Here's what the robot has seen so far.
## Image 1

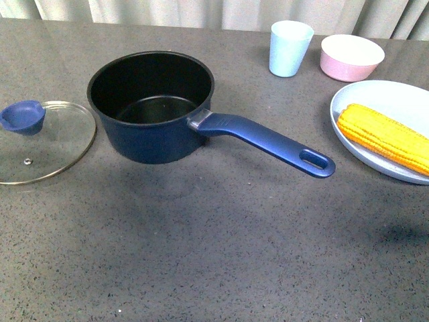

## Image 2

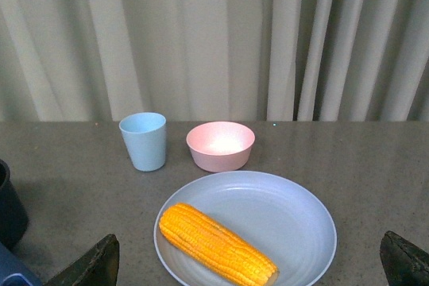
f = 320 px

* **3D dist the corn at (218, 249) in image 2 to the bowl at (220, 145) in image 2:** 11.5 inches.
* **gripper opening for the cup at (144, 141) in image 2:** 2.7 inches.
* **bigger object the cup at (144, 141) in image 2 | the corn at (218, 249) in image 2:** The corn.
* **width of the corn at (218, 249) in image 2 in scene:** 1.9 inches.
